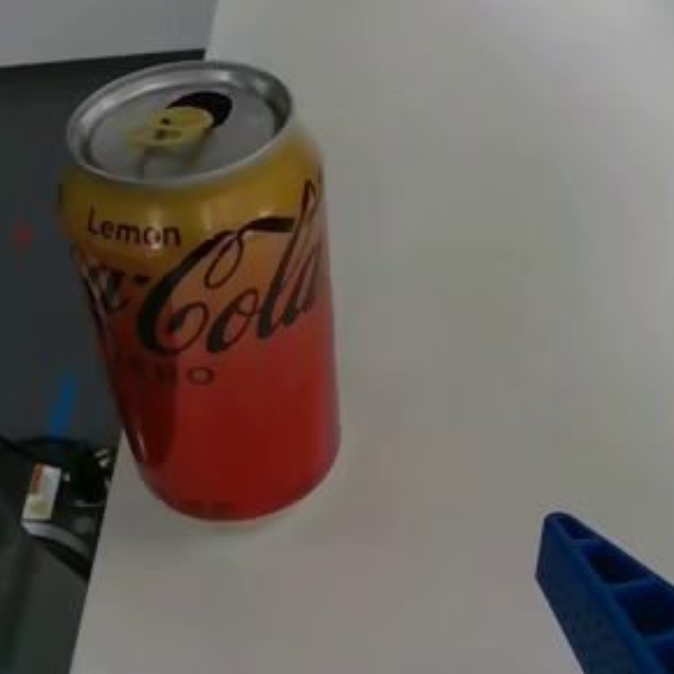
- Exceeds 0.14 meters in width: the can @ (196, 233)?
- no
- What is the longest dimension of the can @ (196, 233)?
- 0.133 meters
- From the camera, how far is the can @ (196, 233)?
- 0.211 meters
